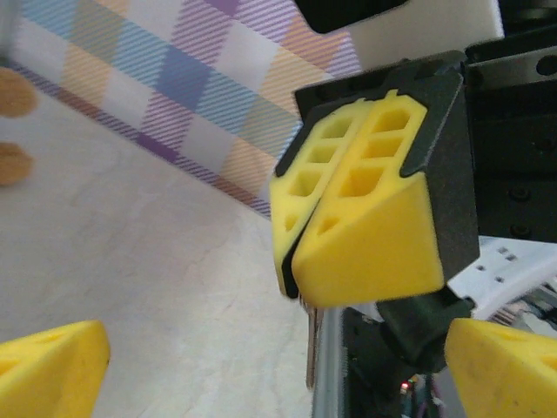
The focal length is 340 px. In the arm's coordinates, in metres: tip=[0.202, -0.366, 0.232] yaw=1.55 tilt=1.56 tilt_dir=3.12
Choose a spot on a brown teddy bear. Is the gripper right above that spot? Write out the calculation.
Brown teddy bear: pixel (18, 95)
Going straight down, the gripper lands at: (276, 339)
Error right in the picture: about -0.233 m
Error up in the picture: about 0.275 m
Picture right, in the arm's axes = (cos(yaw), sin(yaw)) = (cos(1.55), sin(1.55)) = (0.021, 1.000)
Picture up, in the arm's axes = (-sin(yaw), cos(yaw)) = (-1.000, 0.021)
Move = error right * picture right + error up * picture up = -0.233 * (0.021, 1.000) + 0.275 * (-1.000, 0.021) = (-0.280, -0.227) m
Target = tip + move = (0.202, -0.366) + (-0.280, -0.227) = (-0.078, -0.593) m
Length of the move = sqrt((-0.280)^2 + (-0.227)^2) = 0.360 m
Lined up (within 0.02 m)? 0.360 >= 0.02, so no
